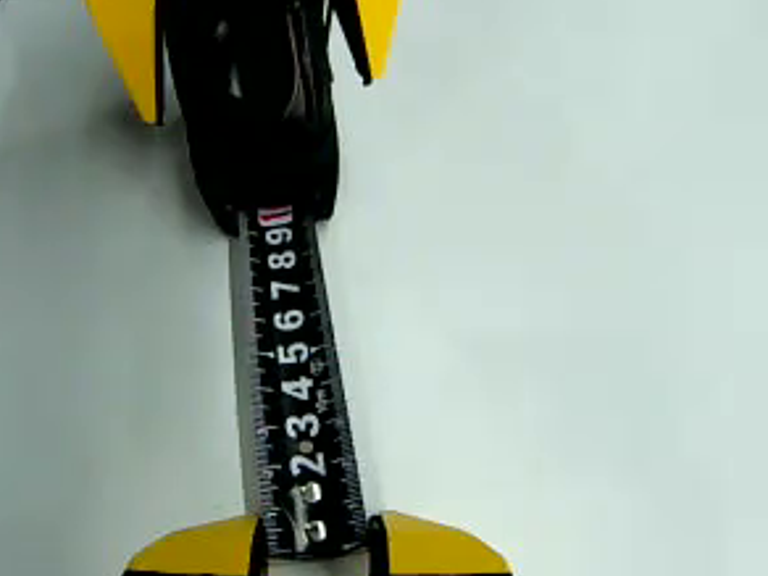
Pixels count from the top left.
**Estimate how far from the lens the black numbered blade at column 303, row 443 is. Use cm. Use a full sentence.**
From where the picture was taken, the black numbered blade at column 303, row 443 is about 12.8 centimeters away.

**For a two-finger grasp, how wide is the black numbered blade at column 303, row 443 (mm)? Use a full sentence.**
The true width of the black numbered blade at column 303, row 443 is 22 millimeters.

